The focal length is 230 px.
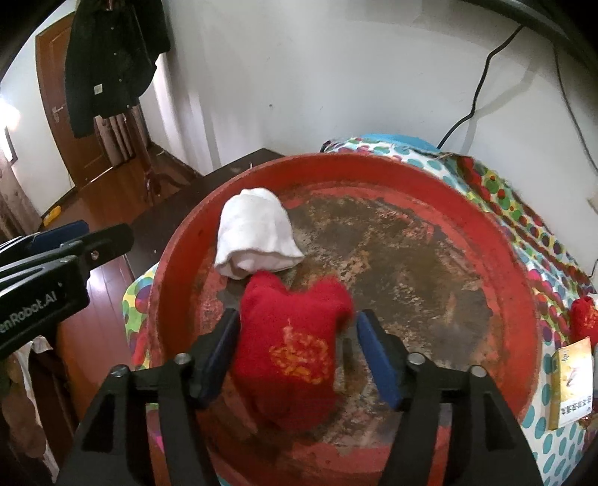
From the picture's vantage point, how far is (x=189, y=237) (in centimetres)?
17.5

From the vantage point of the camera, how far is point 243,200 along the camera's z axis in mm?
170

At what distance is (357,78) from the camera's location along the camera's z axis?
337mm

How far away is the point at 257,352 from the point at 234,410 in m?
0.062

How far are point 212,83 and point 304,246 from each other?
833 millimetres

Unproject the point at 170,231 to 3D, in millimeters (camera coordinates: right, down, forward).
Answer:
(-273, -48, 435)

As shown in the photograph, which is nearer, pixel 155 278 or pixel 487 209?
pixel 155 278

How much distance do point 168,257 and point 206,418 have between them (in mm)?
115

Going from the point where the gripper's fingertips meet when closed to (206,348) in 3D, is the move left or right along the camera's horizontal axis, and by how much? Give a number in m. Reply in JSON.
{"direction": "left", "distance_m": 0.036}

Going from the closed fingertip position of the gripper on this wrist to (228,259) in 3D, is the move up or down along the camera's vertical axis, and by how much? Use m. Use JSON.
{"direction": "up", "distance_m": 0.033}

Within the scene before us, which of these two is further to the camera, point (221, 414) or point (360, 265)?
point (360, 265)

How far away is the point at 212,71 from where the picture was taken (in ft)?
1.951

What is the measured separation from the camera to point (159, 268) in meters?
0.144

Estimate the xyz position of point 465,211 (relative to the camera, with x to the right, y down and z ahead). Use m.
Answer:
(0.191, -0.049, 0.210)

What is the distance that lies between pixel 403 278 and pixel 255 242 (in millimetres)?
127

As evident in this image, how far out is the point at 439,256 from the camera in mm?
200

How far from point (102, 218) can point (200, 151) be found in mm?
993

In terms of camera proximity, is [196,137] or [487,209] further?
[196,137]

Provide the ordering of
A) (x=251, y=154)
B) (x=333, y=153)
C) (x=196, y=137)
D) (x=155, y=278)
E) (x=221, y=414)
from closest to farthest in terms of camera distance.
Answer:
(x=221, y=414) < (x=155, y=278) < (x=333, y=153) < (x=251, y=154) < (x=196, y=137)

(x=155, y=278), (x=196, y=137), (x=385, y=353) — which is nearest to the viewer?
(x=385, y=353)

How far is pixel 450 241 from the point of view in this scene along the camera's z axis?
0.211m

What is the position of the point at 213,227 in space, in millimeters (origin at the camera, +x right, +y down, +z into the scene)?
(-78, -25, 202)

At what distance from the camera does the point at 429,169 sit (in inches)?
10.37

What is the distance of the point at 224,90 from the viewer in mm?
627

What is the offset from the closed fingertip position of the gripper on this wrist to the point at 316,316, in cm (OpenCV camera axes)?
(0.8, -0.3, -0.9)

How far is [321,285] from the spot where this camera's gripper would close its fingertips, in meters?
0.030
